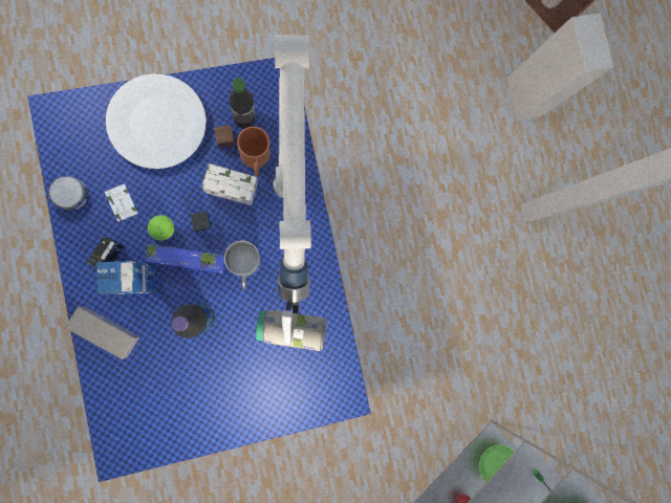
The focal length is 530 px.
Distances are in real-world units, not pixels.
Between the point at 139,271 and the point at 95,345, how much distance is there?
268 mm

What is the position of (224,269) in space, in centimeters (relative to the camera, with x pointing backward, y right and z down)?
(-138.2, -29.1, 4.8)

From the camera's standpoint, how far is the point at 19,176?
6.496ft

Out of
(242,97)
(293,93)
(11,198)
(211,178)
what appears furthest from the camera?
(11,198)

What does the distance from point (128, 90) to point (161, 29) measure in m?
0.857

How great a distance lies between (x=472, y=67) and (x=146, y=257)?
1.600m

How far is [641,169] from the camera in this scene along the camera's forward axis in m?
1.480

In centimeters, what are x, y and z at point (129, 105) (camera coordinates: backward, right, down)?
(-138.6, -54.3, -38.6)

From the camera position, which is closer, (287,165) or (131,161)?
(287,165)

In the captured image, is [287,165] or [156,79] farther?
[156,79]

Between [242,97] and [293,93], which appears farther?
[242,97]

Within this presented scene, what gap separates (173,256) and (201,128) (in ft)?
1.140

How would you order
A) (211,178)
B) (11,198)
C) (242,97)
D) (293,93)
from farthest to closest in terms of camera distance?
(11,198)
(211,178)
(242,97)
(293,93)

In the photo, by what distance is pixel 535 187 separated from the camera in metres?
2.215

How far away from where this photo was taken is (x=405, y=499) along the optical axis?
2.043m

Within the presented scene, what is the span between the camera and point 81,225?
1.354 meters

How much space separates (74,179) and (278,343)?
683mm

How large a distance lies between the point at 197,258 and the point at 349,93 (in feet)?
3.702

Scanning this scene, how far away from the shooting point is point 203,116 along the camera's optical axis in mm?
1392

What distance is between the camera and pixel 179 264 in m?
1.335

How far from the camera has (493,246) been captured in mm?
2171

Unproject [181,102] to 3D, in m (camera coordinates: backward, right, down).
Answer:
(-1.403, -0.410, -0.399)

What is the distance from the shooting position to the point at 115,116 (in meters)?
1.373
